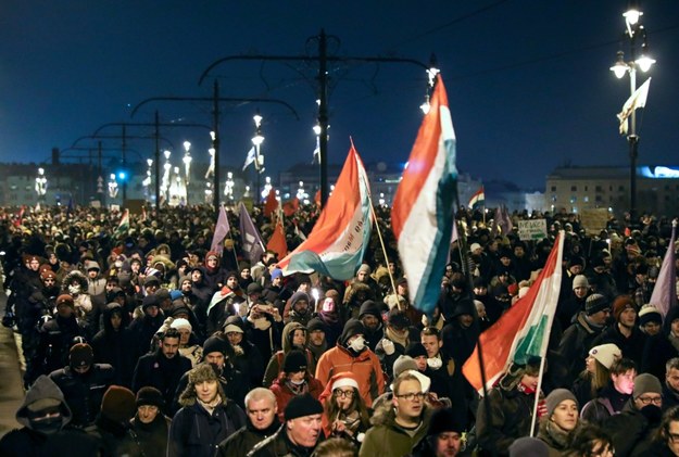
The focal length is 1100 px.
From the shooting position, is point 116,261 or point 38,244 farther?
point 38,244

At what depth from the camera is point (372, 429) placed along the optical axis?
20.7 feet

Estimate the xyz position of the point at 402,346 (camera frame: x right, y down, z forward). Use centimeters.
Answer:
(56, 105, 969)

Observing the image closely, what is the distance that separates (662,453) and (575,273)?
8924 millimetres

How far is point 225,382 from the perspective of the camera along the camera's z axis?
867 cm

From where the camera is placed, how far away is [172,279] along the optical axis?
15984 millimetres

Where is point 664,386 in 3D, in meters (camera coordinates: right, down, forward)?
(2.42, 1.18, 8.16)

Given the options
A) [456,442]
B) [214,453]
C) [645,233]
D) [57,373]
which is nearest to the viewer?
[456,442]

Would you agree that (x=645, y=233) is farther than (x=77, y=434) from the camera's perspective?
Yes

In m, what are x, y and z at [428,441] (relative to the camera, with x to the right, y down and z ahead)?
(0.47, 1.13, 5.82)

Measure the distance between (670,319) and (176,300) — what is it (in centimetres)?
521

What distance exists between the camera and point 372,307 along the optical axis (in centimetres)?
1066

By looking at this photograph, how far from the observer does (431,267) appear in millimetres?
5746

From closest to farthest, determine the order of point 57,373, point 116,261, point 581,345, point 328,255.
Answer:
point 57,373
point 581,345
point 328,255
point 116,261

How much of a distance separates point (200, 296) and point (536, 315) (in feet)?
24.8

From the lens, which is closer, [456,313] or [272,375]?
[272,375]

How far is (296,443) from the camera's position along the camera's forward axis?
5.88 metres

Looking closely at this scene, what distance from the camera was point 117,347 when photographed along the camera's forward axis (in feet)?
35.0

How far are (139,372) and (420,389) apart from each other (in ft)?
10.8

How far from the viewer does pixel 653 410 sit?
6621mm

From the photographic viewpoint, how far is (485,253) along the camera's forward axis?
62.0 feet

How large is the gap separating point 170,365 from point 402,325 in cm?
211

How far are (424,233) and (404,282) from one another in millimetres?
7405
